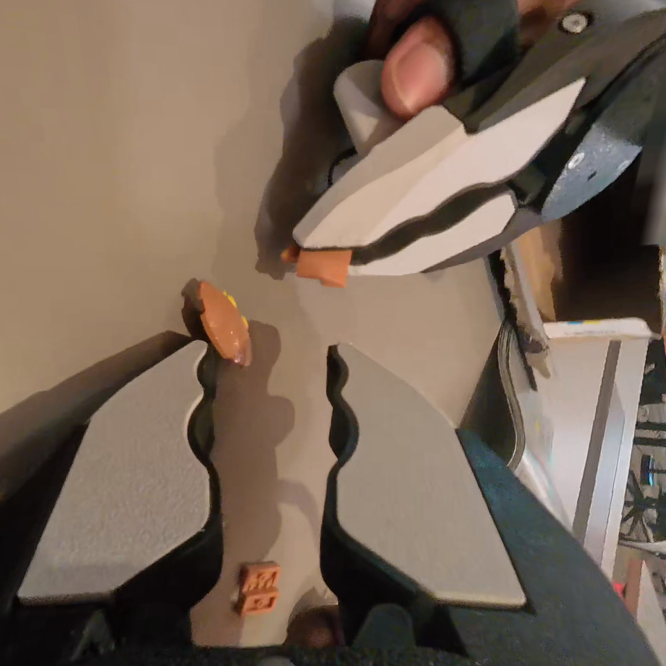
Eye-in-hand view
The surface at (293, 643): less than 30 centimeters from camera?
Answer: yes
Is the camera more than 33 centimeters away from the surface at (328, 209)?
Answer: no
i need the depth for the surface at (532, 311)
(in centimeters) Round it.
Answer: Roughly 32 centimeters.
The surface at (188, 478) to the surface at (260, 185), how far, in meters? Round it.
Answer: ~0.12 meters
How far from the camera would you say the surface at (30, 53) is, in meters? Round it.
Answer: I'd say 0.11 meters.
